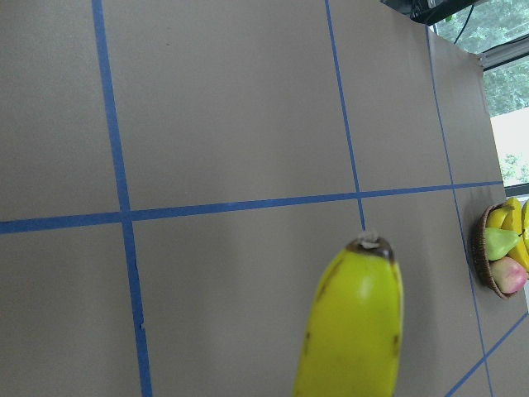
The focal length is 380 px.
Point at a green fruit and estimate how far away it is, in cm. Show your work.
Position in the image: (500, 240)
Edge pixels: (502, 229), (502, 256)
Size in pixels = 256 - 229 = 27 px
Actual size ≈ 6.3 cm
Depth = focal length · actual size / size in pixels = 380 · 6.3 / 27 = 88.7 cm
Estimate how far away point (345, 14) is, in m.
0.690
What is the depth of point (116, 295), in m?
0.345
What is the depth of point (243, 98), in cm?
48.8
